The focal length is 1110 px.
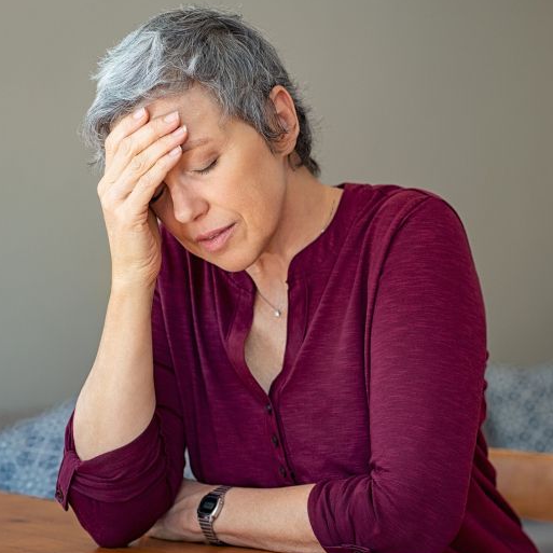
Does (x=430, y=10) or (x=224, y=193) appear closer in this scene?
(x=224, y=193)

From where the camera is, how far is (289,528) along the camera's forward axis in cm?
128

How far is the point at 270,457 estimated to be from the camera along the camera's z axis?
150 cm

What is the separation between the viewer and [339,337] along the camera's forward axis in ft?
4.75

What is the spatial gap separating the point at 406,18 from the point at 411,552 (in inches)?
122

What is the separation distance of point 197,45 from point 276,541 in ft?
2.01

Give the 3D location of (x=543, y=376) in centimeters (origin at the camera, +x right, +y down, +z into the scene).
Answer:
(94, 35, 390)

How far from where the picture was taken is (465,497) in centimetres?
129

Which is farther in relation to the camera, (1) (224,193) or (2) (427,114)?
(2) (427,114)

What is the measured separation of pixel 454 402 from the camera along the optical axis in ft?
4.21

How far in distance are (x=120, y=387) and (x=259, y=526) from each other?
269 millimetres

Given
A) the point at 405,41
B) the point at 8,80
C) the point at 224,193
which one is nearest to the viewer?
the point at 224,193

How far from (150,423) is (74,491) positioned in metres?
0.13

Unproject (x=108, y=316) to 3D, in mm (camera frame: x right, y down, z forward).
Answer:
(-224, 53, 1480)

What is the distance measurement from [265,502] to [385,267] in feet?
1.10

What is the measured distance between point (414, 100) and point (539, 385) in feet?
3.68

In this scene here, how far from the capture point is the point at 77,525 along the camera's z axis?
60.3 inches

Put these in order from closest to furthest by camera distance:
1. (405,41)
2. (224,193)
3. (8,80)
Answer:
(224,193), (8,80), (405,41)

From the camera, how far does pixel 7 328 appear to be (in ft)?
9.84

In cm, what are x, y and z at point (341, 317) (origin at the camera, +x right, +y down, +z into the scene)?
(9, 5, 146)

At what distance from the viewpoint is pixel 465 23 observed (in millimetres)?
4243

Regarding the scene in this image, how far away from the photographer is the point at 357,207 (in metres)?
1.54

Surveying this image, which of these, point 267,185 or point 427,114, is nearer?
point 267,185
